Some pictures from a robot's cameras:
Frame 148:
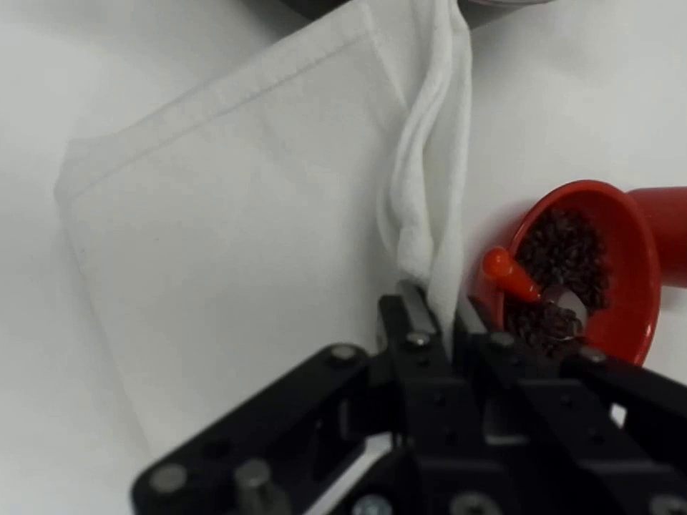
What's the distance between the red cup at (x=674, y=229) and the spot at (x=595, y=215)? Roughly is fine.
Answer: About 75mm.
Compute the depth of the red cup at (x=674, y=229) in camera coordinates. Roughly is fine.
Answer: About 428mm.
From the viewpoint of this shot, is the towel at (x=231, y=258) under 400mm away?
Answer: Yep.
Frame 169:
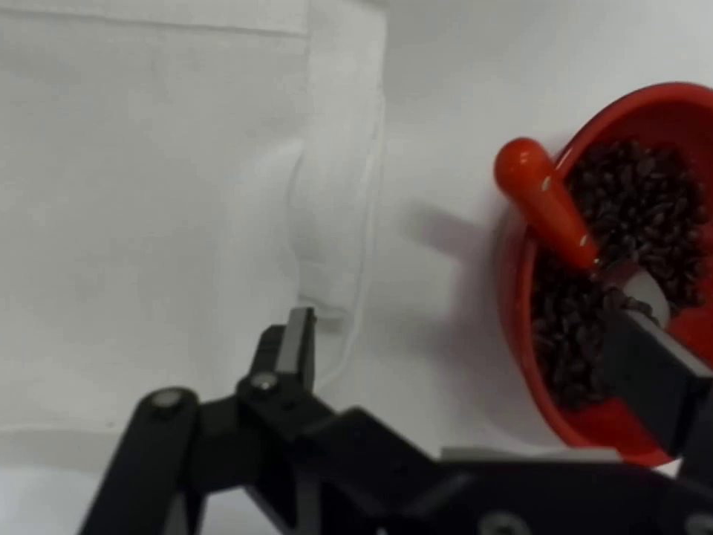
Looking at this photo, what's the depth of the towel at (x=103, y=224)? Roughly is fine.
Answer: About 191mm.
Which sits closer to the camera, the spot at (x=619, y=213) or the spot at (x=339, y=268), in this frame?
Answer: The spot at (x=339, y=268).
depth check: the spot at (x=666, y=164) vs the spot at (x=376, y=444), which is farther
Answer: The spot at (x=666, y=164).
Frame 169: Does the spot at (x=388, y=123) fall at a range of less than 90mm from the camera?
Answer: Nope.
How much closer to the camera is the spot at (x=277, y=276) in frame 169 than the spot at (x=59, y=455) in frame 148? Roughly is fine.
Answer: 37mm.
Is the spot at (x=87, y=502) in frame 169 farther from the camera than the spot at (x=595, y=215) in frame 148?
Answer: Nope.
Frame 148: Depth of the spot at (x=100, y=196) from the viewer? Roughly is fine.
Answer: About 221mm.
